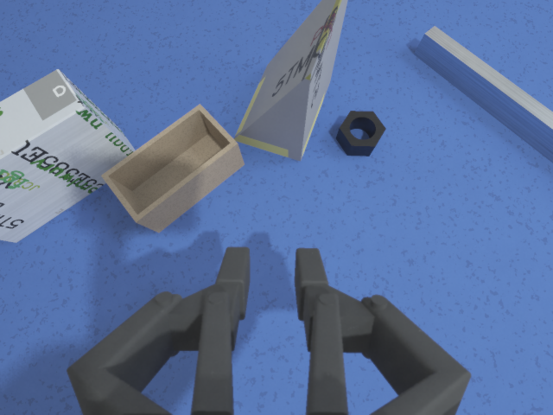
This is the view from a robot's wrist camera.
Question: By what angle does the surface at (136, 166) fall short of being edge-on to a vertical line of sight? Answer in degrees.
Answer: 0

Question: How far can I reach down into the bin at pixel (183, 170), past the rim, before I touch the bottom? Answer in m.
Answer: 0.025

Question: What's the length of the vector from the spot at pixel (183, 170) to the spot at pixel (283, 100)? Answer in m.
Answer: 0.087

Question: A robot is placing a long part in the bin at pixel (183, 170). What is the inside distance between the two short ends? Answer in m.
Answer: 0.064

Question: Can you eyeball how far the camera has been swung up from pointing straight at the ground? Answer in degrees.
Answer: 17

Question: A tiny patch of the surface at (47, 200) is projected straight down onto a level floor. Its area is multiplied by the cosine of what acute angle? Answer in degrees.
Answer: 90

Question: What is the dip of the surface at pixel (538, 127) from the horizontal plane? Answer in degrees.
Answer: 90

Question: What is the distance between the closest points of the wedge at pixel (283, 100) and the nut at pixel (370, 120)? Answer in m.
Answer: 0.017

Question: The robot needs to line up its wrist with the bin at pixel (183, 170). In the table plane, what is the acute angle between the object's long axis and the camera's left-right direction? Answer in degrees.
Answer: 41

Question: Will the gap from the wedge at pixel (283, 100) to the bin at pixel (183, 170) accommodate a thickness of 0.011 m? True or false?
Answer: False

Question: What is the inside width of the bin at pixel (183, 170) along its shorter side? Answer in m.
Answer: 0.031

